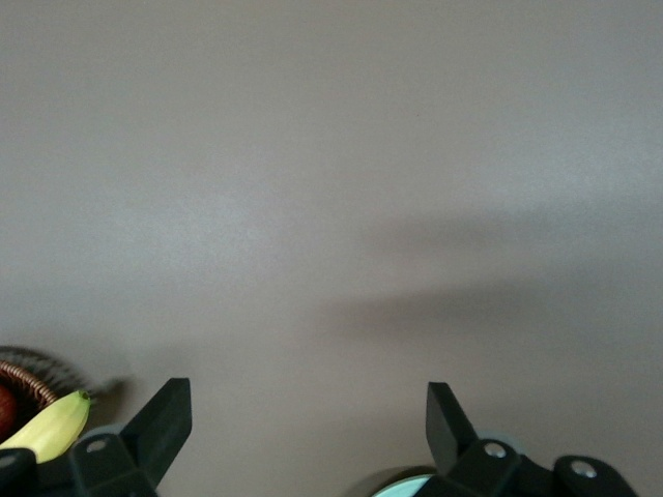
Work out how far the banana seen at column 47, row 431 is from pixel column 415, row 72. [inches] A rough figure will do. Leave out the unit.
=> 17
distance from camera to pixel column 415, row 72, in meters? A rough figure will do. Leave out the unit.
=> 0.36
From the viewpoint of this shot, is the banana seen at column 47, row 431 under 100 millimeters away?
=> Nope
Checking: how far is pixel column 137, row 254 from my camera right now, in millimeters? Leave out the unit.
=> 378
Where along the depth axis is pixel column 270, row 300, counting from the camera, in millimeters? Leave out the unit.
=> 378
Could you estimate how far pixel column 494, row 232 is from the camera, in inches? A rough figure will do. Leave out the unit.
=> 15
